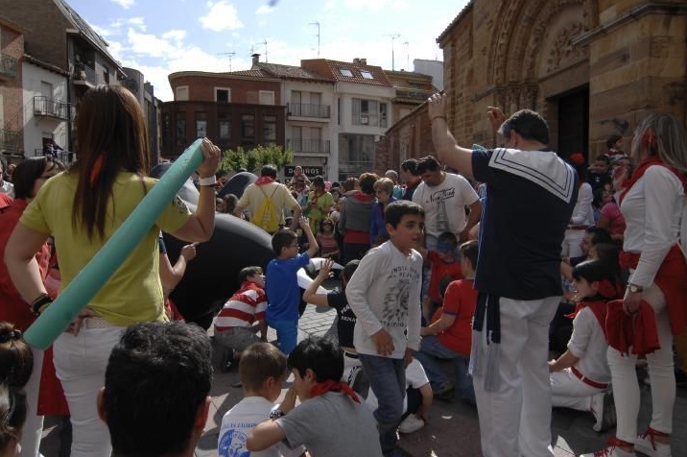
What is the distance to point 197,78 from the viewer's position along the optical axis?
1840 inches

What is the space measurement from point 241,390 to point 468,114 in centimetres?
1152

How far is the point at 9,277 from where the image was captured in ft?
9.13

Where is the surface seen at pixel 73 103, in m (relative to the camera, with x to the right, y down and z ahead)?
(-15.28, -7.11, 30.09)

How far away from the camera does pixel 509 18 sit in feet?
35.9

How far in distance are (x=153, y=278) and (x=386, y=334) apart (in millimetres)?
1357

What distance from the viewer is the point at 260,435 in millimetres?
2217

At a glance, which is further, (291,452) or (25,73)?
(25,73)

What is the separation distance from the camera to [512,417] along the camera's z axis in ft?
9.16

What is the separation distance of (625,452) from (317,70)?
5047 cm

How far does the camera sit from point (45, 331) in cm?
127

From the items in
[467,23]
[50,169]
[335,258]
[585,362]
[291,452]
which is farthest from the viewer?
[467,23]

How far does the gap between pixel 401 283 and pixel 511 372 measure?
2.55ft

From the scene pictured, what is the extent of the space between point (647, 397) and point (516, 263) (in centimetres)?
221

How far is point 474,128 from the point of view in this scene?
13615 mm

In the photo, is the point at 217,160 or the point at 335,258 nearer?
the point at 217,160

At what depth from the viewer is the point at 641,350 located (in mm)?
2900

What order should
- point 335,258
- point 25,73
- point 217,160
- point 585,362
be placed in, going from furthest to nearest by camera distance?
point 25,73
point 335,258
point 585,362
point 217,160

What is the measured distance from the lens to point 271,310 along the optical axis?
4.66 meters

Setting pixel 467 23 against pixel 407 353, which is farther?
pixel 467 23

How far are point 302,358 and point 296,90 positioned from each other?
48.6m

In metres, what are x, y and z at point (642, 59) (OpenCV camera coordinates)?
(3.85, -2.18, 6.72)

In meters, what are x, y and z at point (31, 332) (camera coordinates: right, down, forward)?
(-0.75, 0.25, 1.29)
